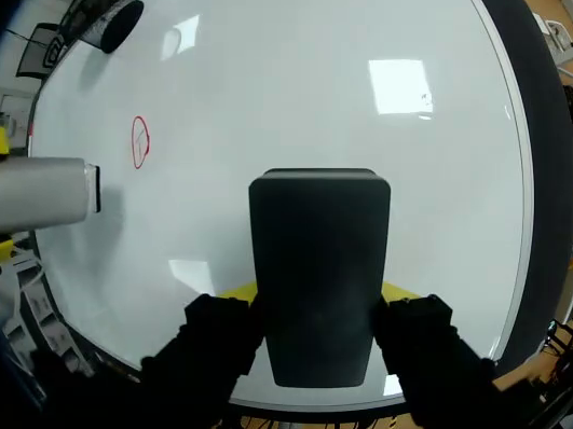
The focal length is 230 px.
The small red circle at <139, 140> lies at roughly 16.9cm from the camera.
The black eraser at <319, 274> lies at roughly 7.8cm from the camera.
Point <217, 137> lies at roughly 15.3cm from the camera.
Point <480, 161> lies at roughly 11.8cm from the camera.
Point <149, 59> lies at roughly 15.6cm from the camera.
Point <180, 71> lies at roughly 15.1cm from the camera.
